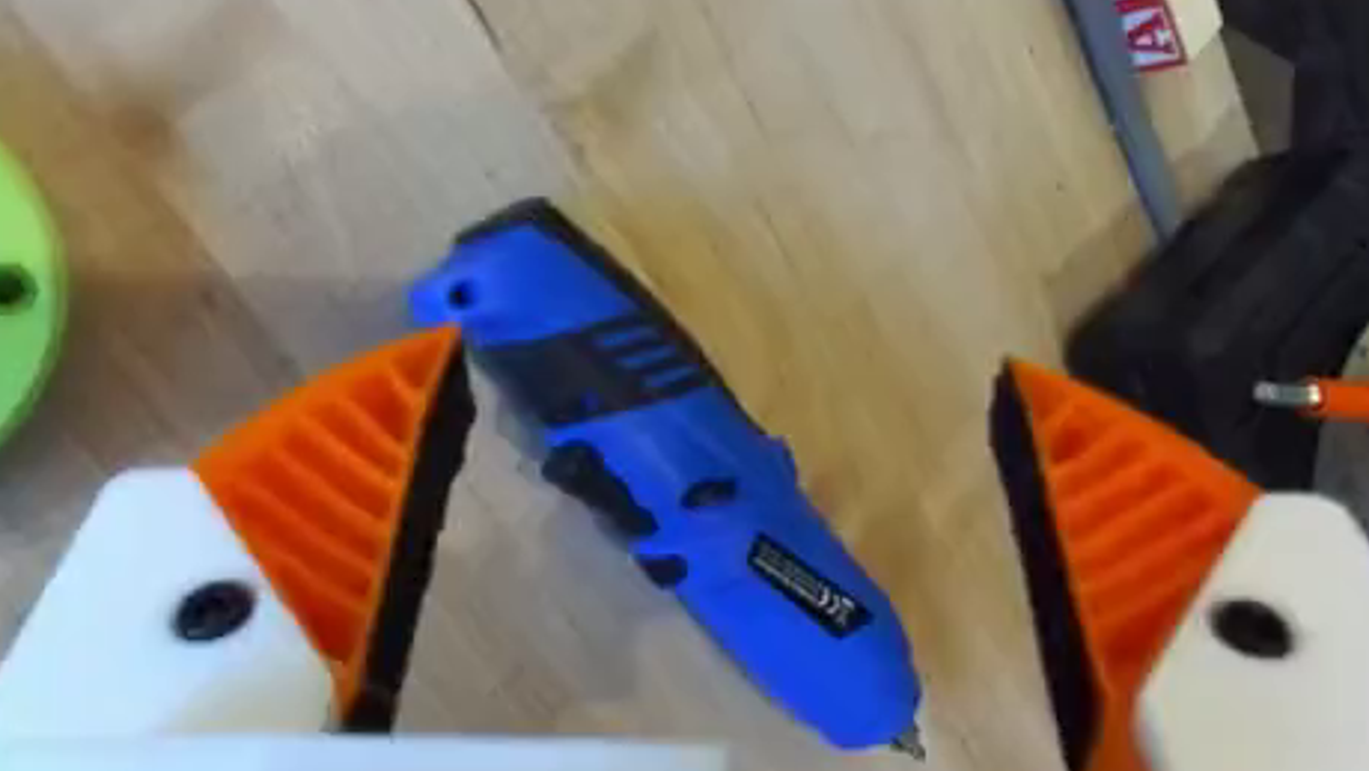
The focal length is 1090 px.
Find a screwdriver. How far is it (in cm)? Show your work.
Position in the image: (674, 471)
Edges: (626, 551), (763, 431)
Span in the image = sqrt((763 - 626)**2 + (551 - 431)**2) = 182 px
Physical span ~ 4.8 cm
Depth = focal length * physical span / span in the image = 1090 * 4.8 / 182 = 28.7 cm
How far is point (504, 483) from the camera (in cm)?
29.1
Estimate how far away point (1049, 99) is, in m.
0.421
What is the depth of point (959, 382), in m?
0.397
